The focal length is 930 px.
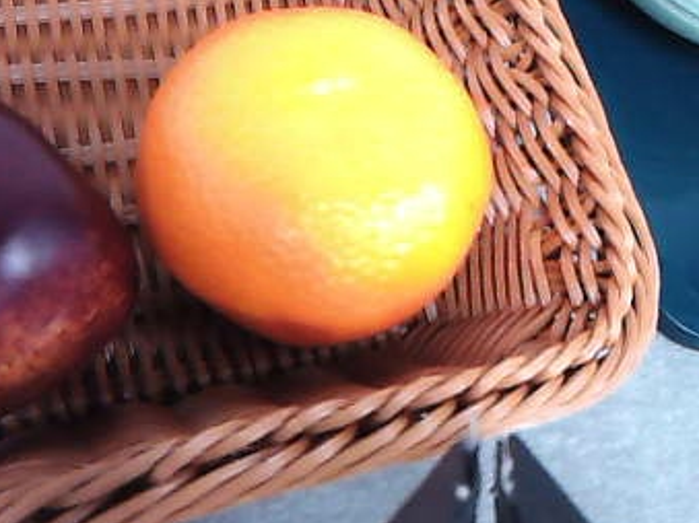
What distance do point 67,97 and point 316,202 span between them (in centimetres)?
9.8

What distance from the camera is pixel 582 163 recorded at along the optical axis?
0.21 m

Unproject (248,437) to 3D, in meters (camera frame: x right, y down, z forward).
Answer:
(-0.018, 0.032, 0.174)

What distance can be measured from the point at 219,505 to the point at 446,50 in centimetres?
13.4

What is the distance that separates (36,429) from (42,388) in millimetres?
30

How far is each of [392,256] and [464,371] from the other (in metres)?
0.03

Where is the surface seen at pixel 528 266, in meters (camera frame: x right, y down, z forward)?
(0.042, 0.001, 0.219)

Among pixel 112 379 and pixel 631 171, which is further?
pixel 631 171

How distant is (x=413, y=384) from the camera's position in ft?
0.60

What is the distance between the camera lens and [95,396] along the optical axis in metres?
0.22

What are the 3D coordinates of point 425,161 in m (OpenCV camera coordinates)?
(0.016, -0.021, 0.194)

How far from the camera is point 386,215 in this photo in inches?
7.46

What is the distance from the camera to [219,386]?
227mm

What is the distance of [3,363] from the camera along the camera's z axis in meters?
0.18

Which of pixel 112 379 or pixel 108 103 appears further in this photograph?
pixel 108 103

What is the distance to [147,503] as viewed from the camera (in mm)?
167

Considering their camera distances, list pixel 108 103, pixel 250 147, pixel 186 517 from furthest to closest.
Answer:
pixel 108 103
pixel 250 147
pixel 186 517

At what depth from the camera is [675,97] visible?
299 mm

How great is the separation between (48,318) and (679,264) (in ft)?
0.58

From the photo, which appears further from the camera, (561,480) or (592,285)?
(561,480)

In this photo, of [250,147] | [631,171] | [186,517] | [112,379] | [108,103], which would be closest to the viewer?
[186,517]

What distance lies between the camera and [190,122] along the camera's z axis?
196mm

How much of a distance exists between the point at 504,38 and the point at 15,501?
0.15 metres
